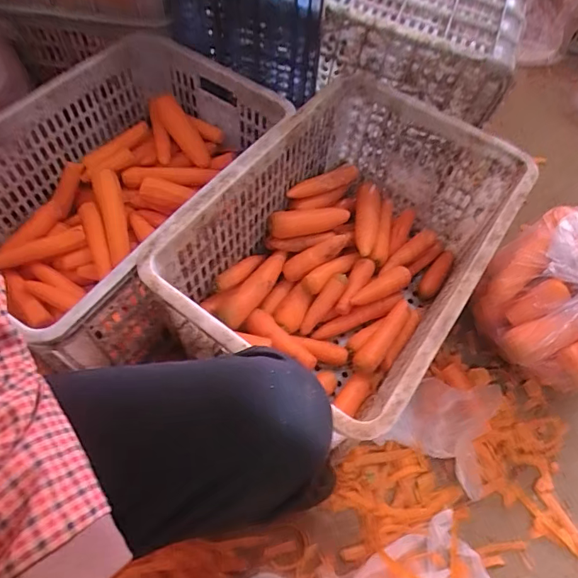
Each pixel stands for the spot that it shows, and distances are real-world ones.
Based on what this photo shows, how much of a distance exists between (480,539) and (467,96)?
69.0 cm

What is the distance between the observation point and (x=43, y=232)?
0.77 meters

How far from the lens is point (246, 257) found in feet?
2.48

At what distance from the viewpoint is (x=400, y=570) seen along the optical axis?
60.2cm

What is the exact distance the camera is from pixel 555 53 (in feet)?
3.84

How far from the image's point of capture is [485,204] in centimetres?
73.8

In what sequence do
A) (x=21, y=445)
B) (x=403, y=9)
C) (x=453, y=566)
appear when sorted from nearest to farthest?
1. (x=21, y=445)
2. (x=453, y=566)
3. (x=403, y=9)

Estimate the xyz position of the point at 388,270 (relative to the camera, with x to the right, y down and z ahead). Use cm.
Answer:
(17.4, -3.3, 76.5)

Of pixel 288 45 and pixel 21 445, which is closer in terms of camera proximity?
pixel 21 445

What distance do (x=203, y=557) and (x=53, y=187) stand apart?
647 mm

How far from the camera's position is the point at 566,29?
1172 millimetres

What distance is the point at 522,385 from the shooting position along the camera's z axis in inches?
29.96

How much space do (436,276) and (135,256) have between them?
0.55 metres

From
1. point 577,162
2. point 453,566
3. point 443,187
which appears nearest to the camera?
point 453,566

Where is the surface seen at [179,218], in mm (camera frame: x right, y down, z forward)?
(-138, -88, 549)

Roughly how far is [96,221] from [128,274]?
0.25 meters

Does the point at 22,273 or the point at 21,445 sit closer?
the point at 21,445

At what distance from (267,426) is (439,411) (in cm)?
48.6

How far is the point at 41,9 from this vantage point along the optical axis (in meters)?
0.83

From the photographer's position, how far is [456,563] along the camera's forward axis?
622mm

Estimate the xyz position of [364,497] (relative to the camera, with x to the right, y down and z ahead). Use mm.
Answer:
(115, 317, 661)

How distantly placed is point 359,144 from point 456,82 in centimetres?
18.5
